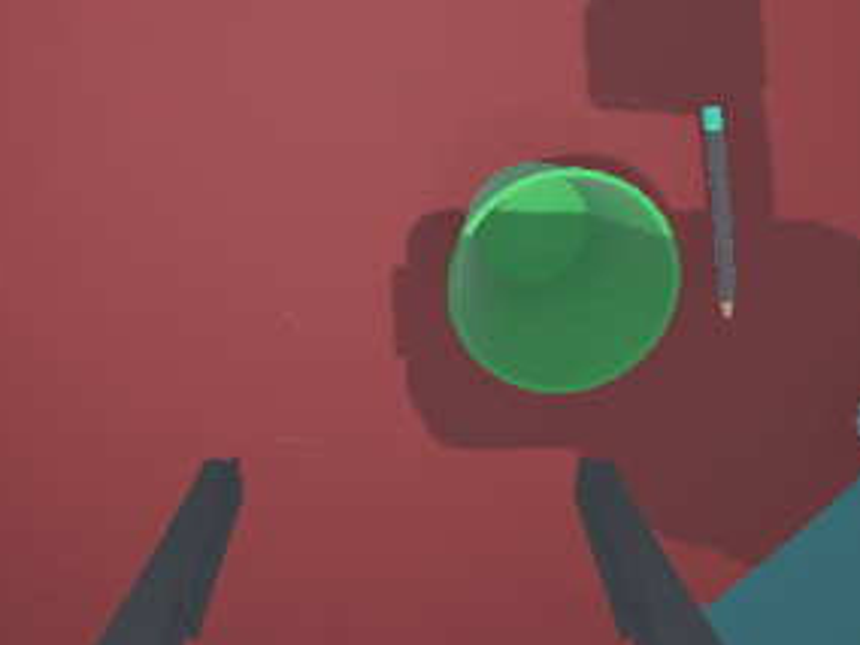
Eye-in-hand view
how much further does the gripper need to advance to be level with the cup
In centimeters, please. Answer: 24.7
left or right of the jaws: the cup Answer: right
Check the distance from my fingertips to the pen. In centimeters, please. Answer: 29.4
